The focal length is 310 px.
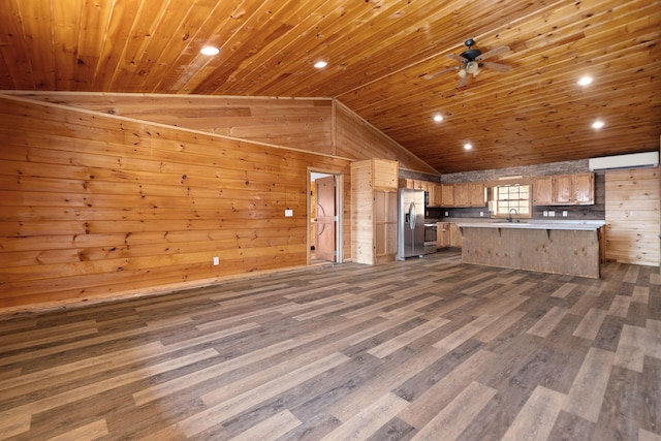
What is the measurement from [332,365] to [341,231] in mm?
4677

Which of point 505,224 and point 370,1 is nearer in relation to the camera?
point 370,1

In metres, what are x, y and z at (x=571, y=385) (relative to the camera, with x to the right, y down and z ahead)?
(1.59, 1.09, 2.04)

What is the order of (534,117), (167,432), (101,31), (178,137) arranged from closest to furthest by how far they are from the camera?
(167,432), (101,31), (178,137), (534,117)

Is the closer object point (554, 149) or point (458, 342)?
point (458, 342)

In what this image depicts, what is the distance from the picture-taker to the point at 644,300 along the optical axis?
3.96m

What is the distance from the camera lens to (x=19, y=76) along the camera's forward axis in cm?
321

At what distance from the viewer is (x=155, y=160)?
4422mm

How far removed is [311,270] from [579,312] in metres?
4.16

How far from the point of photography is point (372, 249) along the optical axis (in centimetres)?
670

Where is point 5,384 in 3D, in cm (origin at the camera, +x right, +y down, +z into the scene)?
(-221, 112, 211)

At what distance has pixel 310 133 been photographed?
249 inches

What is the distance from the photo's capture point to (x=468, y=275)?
5.52 metres

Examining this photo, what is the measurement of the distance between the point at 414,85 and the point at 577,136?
151 inches

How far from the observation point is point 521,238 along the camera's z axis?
6.02m

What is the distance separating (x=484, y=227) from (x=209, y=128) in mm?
5628

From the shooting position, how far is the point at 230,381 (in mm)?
2119

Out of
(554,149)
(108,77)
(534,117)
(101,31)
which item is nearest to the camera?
(101,31)

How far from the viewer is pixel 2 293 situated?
3.45 m

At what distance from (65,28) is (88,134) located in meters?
1.71

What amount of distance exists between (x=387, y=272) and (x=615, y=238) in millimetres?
5463

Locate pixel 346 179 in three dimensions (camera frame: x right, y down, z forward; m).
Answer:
(0.37, -0.94, 7.06)
